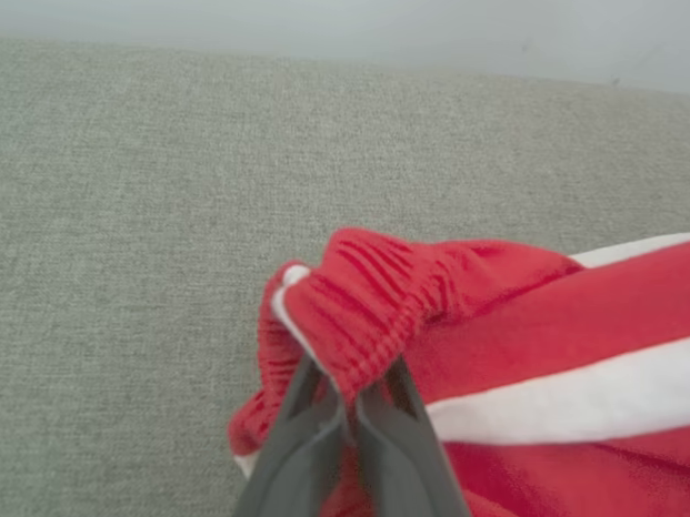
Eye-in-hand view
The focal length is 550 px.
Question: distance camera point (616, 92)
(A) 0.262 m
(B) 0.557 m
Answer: A

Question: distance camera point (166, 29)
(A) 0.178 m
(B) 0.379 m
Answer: B

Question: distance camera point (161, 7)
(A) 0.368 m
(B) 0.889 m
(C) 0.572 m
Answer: A

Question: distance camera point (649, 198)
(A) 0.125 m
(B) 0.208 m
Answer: B

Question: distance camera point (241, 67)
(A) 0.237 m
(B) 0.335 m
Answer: A

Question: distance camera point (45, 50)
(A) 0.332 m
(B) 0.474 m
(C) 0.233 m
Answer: C

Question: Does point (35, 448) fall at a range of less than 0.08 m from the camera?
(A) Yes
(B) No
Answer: B

